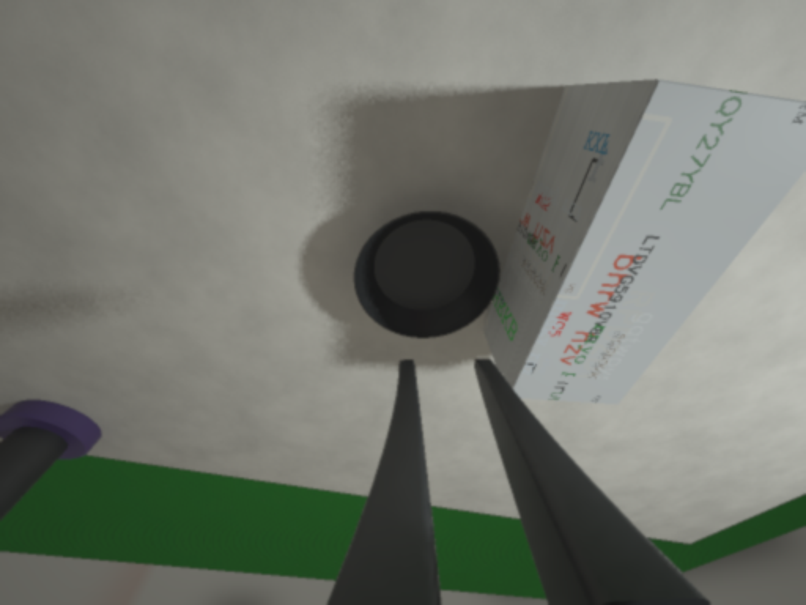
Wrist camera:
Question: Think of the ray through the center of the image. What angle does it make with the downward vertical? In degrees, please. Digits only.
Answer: 34

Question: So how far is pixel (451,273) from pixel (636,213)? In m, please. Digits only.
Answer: 0.127

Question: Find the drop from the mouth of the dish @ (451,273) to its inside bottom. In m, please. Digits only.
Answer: 0.023

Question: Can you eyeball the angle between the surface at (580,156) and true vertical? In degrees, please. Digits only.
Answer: 0

